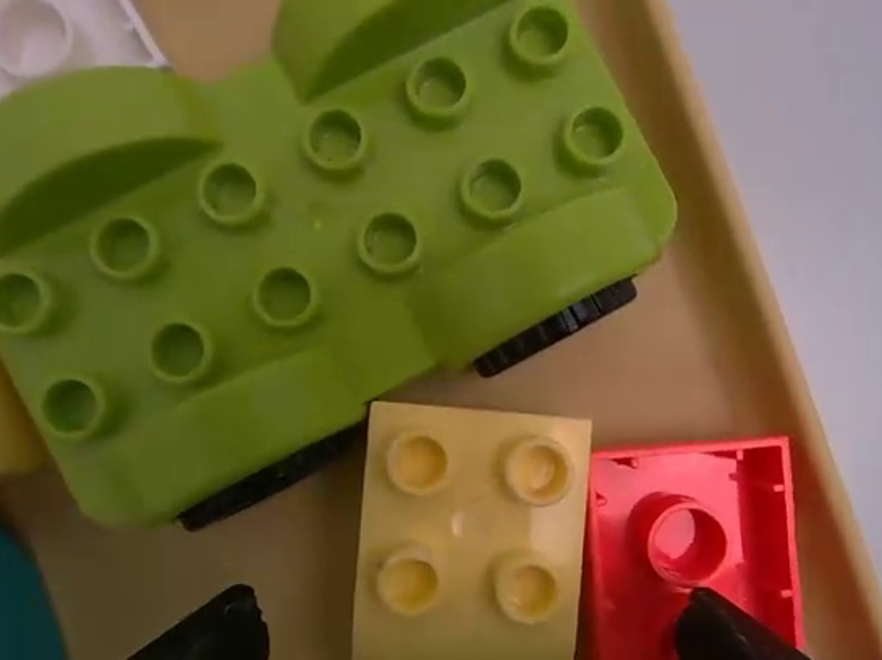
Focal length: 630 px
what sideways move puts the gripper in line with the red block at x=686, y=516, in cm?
Right by 3.5 cm
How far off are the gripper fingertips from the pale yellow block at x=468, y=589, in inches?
0.3 in
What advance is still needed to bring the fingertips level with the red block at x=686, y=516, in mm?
12 mm
